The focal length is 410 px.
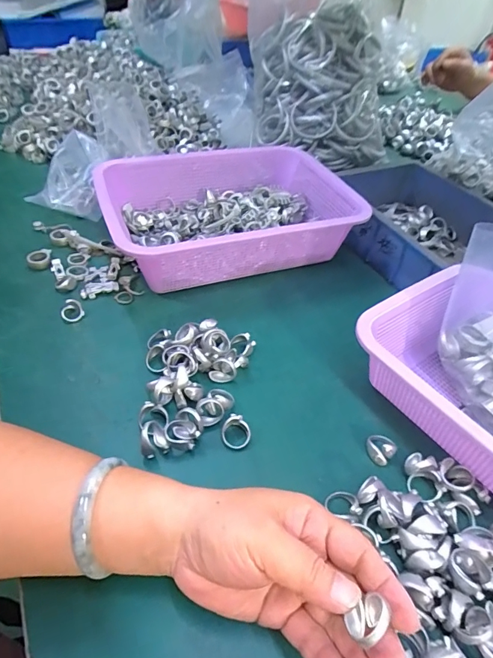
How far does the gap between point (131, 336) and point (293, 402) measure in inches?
6.94

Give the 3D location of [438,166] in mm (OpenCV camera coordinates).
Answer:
(289, -244, 610)

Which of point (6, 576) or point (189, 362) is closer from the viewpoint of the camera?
point (6, 576)

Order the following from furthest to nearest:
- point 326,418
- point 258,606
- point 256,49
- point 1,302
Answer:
point 256,49 > point 1,302 > point 326,418 > point 258,606

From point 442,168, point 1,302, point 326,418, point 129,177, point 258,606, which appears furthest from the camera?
point 442,168

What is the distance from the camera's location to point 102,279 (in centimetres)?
47.6

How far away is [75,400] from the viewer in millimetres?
359

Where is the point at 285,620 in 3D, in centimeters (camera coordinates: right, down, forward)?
(2.1, 16.0, 22.2)

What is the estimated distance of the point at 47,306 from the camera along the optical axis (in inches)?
17.11

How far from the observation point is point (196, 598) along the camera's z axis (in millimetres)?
223

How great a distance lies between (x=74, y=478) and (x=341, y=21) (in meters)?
0.696

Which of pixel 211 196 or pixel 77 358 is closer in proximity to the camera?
pixel 77 358

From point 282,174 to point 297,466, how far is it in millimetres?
451

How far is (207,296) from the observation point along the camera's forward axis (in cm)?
47.3

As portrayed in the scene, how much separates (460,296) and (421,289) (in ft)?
0.131

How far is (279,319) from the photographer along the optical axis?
458mm

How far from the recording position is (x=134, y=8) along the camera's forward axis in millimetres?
1067

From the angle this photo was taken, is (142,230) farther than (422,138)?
No

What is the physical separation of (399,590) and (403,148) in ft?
2.714

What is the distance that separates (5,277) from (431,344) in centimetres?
48.3

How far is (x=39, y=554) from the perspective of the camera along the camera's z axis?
23.7cm

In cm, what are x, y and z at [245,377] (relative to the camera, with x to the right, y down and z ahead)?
(-0.1, 4.7, 39.2)

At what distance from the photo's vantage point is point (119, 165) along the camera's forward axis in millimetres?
528
